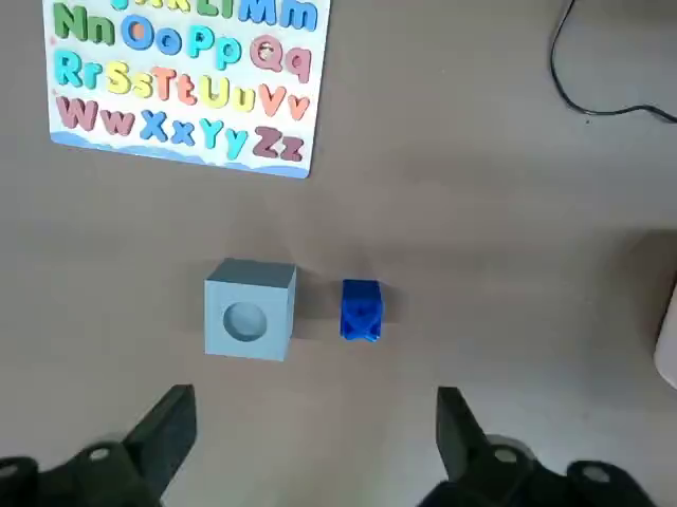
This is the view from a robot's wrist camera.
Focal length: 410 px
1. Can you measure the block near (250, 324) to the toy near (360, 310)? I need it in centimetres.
12.7 centimetres
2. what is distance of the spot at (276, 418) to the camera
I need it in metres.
0.583 metres
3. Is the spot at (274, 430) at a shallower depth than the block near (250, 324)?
no
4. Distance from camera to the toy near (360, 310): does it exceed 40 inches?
no
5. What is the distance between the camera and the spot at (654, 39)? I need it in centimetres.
43.1 centimetres
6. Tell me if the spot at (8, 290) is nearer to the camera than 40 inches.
yes
